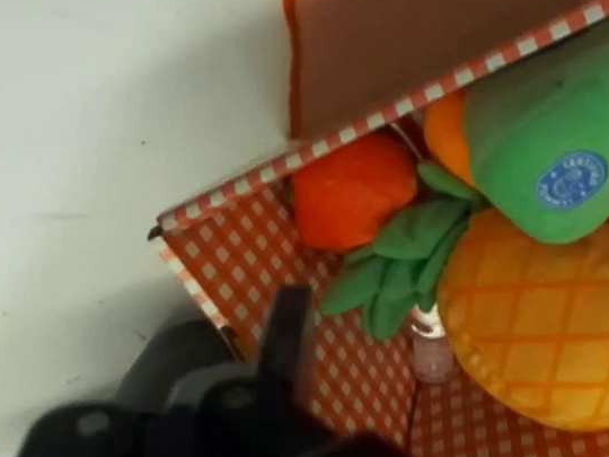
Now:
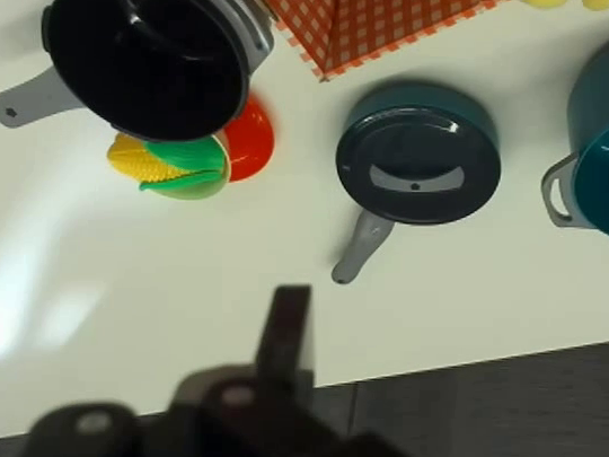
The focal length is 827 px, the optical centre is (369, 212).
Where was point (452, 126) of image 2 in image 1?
out of view
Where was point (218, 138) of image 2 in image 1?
out of view
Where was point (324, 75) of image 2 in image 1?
out of view
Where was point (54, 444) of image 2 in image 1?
on the gripper
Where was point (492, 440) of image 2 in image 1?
out of view
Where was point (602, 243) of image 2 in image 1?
out of view
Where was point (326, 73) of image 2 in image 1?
out of view
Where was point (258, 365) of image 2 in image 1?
on the gripper
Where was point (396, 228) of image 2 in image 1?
out of view
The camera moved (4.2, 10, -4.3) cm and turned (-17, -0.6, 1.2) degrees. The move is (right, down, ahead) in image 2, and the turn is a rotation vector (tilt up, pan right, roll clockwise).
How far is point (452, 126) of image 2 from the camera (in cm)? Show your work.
Match in image 1: out of view, so can't triangulate
Depth by eye ≈ 54.9 cm
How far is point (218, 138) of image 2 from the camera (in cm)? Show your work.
Match in image 1: out of view, so can't triangulate
Depth by eye ≈ 56.6 cm
